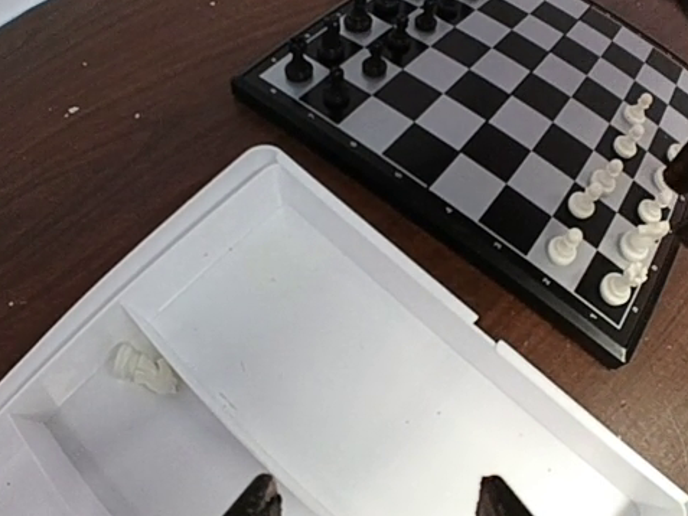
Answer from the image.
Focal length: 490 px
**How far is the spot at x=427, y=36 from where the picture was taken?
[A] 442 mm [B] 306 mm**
B

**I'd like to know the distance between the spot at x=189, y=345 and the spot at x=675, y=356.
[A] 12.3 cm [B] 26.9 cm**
B

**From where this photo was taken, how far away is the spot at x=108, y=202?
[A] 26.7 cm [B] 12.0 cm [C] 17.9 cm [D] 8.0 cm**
A

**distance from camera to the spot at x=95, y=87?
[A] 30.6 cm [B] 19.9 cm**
A

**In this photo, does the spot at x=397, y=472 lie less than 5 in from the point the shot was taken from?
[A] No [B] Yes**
A

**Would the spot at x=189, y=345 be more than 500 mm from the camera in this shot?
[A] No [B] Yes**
A

